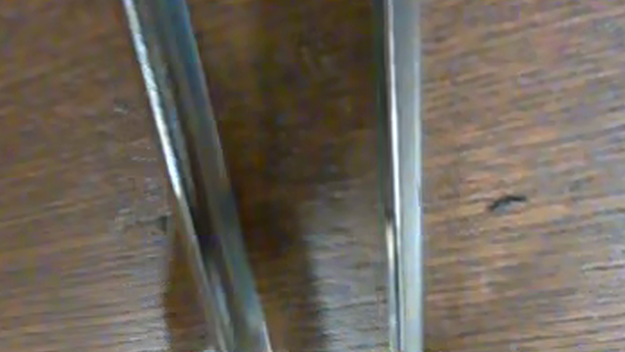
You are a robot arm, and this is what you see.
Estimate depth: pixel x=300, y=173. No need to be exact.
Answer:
3 inches
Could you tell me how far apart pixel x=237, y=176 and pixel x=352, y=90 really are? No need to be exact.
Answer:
1 inch
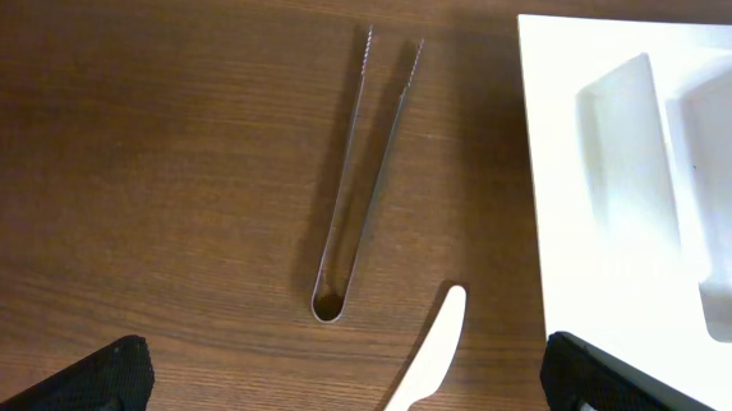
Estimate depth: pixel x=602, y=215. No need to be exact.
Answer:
12 inches
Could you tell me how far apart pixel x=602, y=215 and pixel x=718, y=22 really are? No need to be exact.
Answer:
9 inches
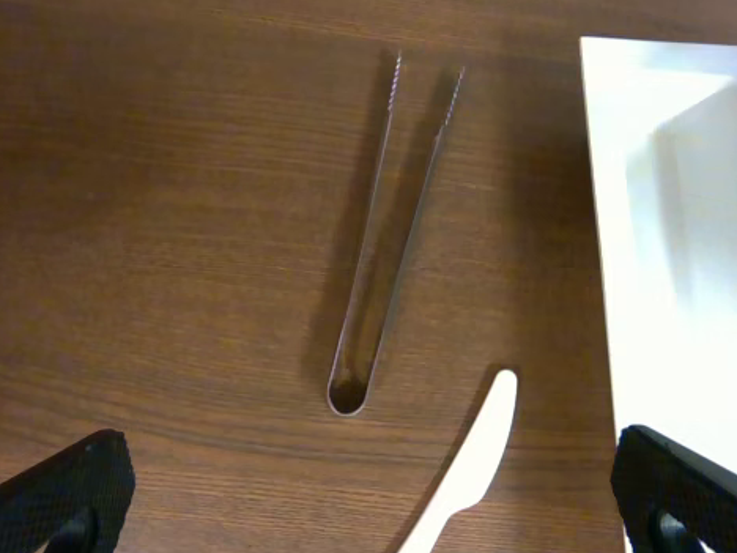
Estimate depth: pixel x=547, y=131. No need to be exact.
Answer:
13 inches
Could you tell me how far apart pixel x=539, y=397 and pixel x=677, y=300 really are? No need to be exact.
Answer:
4 inches
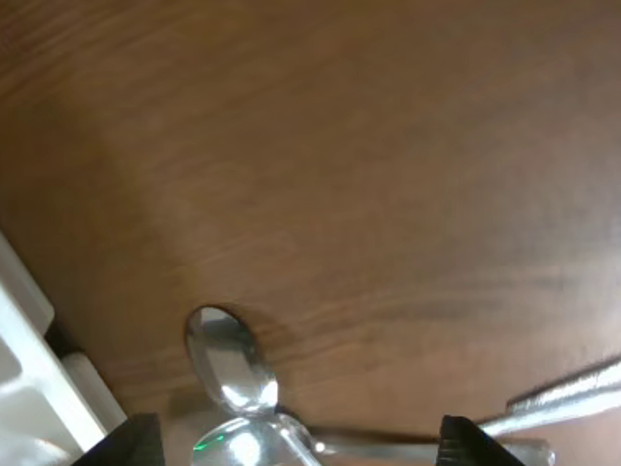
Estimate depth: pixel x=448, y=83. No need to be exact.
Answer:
9 inches
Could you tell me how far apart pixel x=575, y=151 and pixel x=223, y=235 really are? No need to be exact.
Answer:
6 inches
